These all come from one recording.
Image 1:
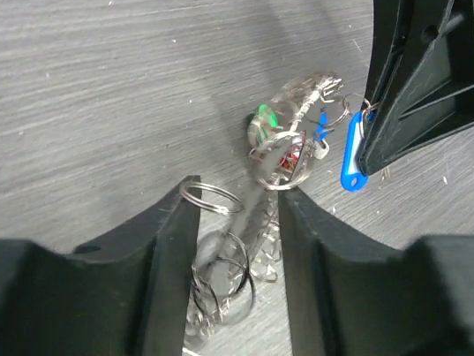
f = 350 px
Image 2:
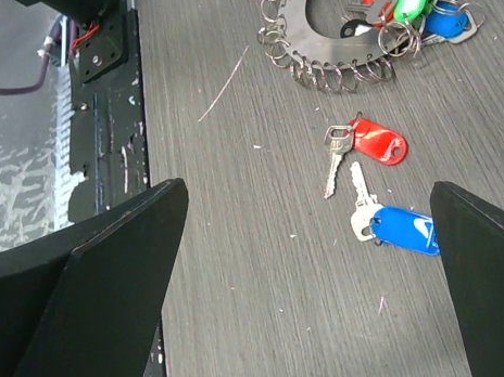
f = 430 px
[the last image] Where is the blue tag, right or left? right
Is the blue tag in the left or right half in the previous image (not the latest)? right
